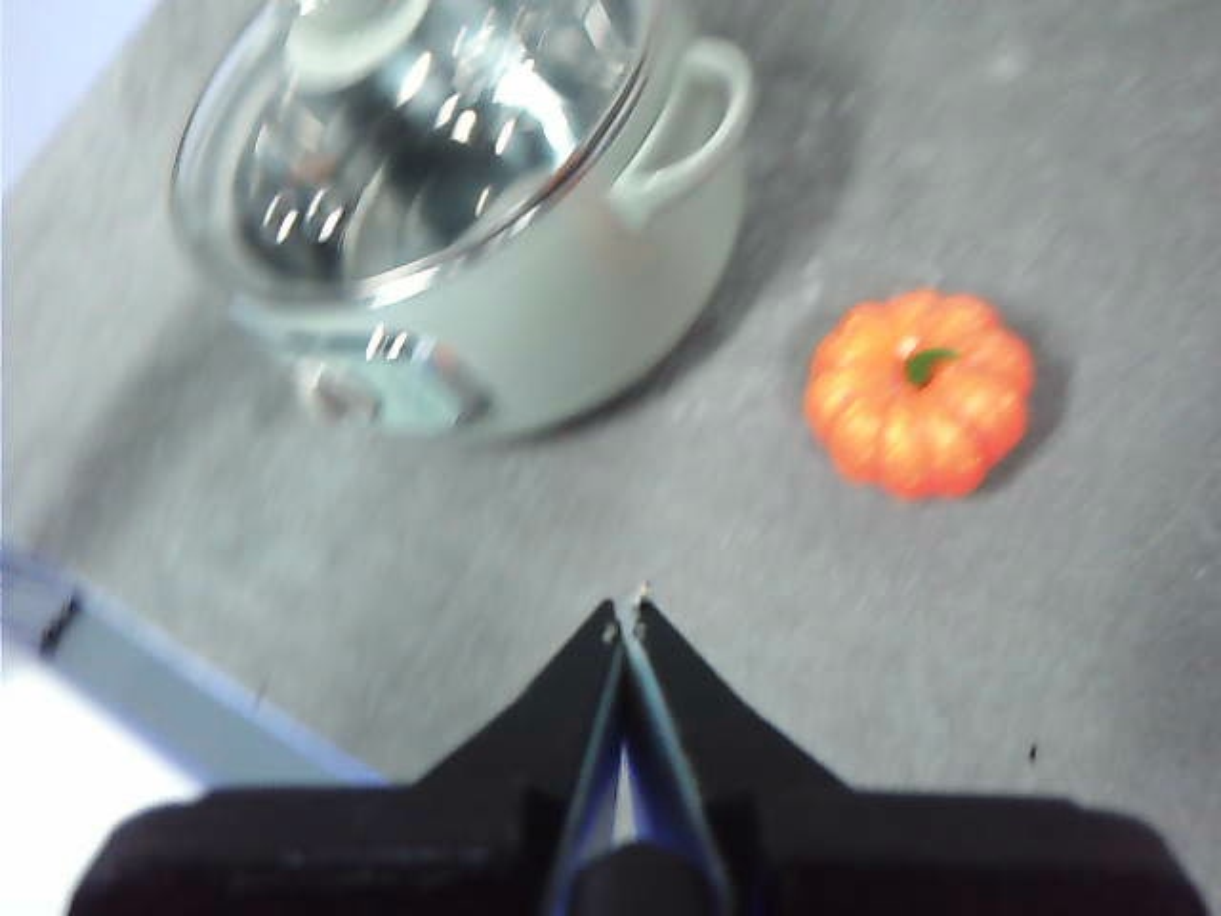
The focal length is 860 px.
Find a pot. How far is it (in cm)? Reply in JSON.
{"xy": [464, 208], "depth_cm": 49.8}
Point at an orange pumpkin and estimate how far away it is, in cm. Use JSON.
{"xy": [922, 382], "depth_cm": 31.9}
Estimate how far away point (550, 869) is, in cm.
6.9
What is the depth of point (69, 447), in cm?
57.0
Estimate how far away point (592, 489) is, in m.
0.413
